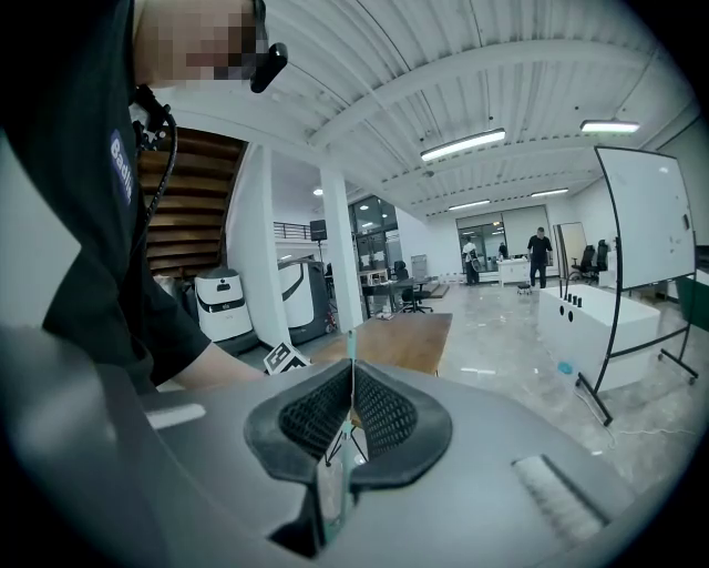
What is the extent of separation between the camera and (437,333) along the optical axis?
84.0cm

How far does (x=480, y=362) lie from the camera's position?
55.58 inches

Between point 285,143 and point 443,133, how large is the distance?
208.7 centimetres

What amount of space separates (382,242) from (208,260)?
4750mm

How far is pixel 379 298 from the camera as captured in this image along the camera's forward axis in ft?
8.698

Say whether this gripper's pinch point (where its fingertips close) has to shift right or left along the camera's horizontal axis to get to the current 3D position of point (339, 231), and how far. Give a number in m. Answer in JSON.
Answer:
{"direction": "left", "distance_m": 0.200}

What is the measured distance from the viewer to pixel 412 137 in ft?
6.189

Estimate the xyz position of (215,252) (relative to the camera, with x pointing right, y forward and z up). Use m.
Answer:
(-2.317, 2.262, 0.338)

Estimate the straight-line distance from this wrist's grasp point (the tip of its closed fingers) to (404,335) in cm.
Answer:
88.2

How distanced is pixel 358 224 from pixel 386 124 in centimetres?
418.7

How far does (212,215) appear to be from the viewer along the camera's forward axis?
6.092 ft

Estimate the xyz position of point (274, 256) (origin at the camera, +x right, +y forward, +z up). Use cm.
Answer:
(-80.7, 154.0, 15.9)

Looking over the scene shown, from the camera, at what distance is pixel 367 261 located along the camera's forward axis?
19.173ft

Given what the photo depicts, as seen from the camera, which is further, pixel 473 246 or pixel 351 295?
pixel 473 246

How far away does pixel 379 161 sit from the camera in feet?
8.142

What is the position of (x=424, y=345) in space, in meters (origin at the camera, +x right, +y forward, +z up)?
(0.332, 0.739, -0.352)

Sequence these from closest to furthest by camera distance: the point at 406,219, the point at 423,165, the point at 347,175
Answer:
the point at 347,175
the point at 423,165
the point at 406,219

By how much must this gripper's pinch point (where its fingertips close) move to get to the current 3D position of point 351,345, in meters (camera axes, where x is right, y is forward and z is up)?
(-0.005, 0.306, -0.135)

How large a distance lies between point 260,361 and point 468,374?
212.6 centimetres

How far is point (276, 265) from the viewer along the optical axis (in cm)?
155.3

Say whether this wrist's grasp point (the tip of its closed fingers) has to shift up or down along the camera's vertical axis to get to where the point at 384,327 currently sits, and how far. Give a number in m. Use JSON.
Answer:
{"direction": "down", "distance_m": 0.308}

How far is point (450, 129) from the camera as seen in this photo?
166.5 centimetres

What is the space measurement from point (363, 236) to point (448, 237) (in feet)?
9.326

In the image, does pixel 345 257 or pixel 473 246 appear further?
pixel 473 246

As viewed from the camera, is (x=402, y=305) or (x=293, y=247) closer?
(x=402, y=305)

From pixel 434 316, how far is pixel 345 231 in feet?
4.786

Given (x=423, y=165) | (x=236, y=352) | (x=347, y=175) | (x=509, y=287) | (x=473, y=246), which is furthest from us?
(x=473, y=246)
